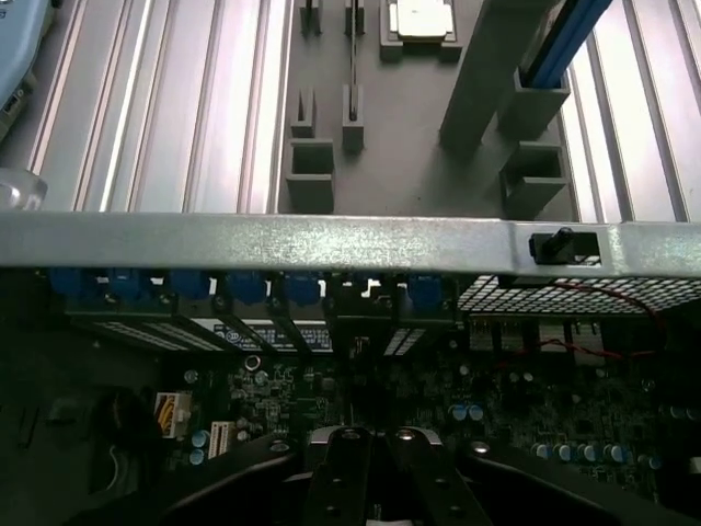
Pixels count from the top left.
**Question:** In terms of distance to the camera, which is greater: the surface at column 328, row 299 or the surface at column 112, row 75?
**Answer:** surface at column 112, row 75

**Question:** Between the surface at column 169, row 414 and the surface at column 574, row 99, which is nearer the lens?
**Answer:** surface at column 169, row 414

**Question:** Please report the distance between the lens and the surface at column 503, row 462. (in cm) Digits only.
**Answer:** 9.4

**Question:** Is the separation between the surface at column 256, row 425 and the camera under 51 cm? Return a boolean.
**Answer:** True

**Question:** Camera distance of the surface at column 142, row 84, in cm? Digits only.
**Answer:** 34.5

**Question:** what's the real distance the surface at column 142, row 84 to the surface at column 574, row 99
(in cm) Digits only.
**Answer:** 34.8

